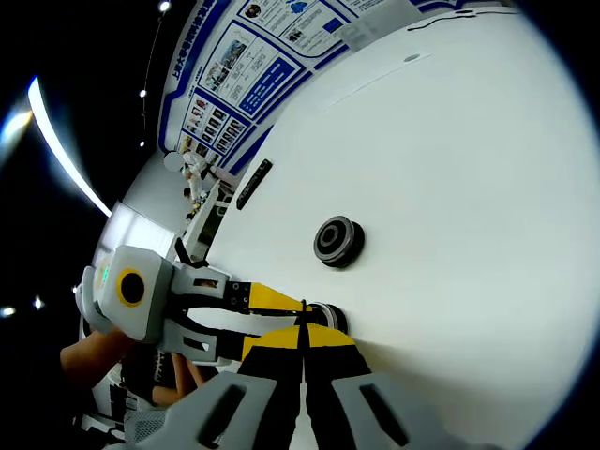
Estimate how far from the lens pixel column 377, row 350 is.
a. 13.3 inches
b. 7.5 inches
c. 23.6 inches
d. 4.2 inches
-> d.
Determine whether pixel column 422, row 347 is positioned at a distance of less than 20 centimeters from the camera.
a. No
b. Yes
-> b.
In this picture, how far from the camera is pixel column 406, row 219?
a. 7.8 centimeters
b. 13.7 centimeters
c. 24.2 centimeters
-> b.
